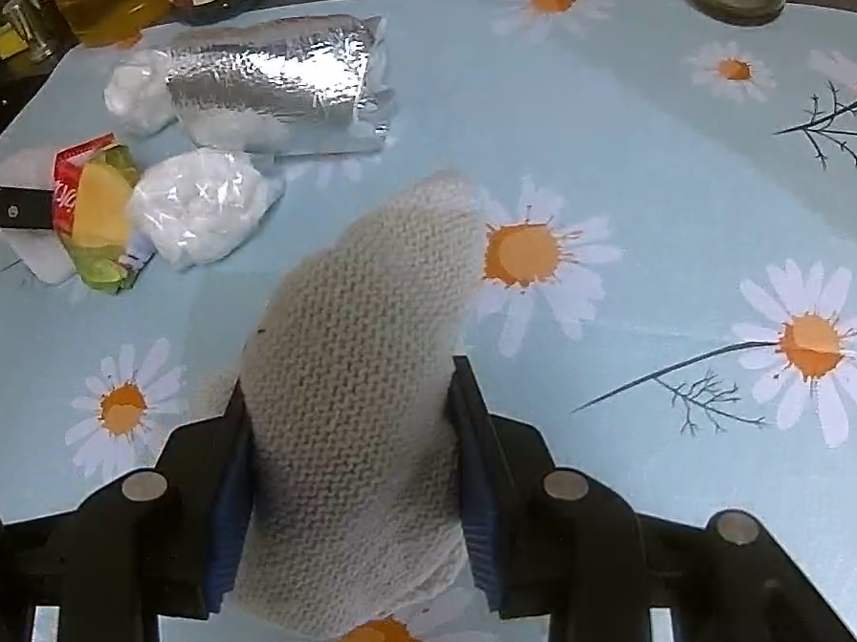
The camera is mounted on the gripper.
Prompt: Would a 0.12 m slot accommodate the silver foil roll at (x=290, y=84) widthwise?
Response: yes

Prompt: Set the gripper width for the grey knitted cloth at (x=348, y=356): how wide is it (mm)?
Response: Maybe 34 mm.

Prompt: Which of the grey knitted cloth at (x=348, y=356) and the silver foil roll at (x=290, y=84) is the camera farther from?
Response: I'd go with the silver foil roll.

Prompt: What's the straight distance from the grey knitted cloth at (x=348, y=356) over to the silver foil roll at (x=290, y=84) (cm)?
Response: Roughly 14.8 cm.

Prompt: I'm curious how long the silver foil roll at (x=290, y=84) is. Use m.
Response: Best guess, 0.085 m.

